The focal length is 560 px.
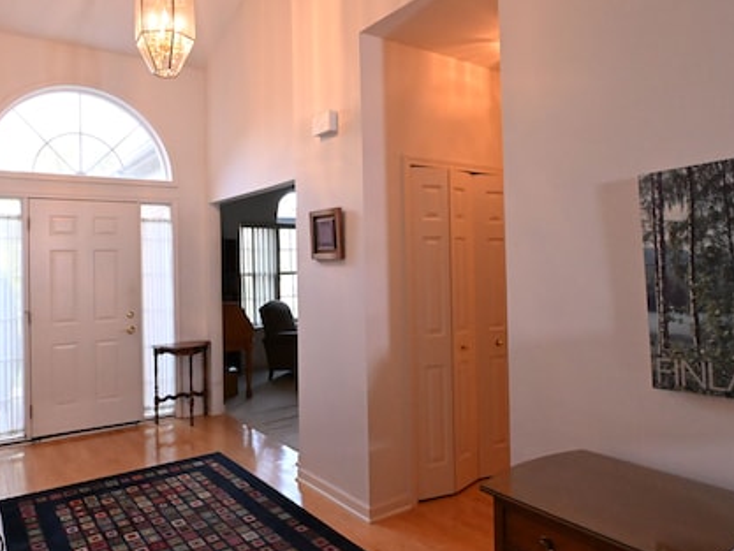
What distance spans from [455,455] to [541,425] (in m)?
1.42

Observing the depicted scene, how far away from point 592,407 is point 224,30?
4.30 m

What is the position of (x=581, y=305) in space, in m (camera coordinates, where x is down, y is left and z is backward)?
(0.10, -0.76, -2.14)

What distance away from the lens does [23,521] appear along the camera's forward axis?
117 inches

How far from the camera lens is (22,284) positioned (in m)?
4.27

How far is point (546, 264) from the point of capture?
2.25m

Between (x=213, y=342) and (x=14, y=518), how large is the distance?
96.0 inches

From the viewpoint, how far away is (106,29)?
172 inches

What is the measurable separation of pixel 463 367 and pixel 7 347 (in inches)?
140

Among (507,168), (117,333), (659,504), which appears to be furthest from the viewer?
(117,333)

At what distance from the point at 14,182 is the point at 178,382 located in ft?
7.49

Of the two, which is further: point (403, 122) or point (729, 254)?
point (403, 122)

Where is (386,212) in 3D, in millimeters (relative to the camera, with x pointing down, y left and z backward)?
(-366, -97, -3228)

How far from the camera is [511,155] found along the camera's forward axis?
7.70 feet

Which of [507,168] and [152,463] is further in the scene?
[152,463]

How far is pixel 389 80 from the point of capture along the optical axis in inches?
127

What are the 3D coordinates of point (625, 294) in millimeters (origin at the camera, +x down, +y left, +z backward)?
(62, -854, -2012)

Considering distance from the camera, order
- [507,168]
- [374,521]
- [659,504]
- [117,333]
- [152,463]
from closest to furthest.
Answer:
1. [659,504]
2. [507,168]
3. [374,521]
4. [152,463]
5. [117,333]

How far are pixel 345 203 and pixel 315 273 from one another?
519 mm

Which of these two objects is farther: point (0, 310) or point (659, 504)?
point (0, 310)

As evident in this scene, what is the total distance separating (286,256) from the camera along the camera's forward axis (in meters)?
7.57

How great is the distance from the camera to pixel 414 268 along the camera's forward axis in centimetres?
336

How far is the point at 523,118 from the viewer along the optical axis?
90.2 inches
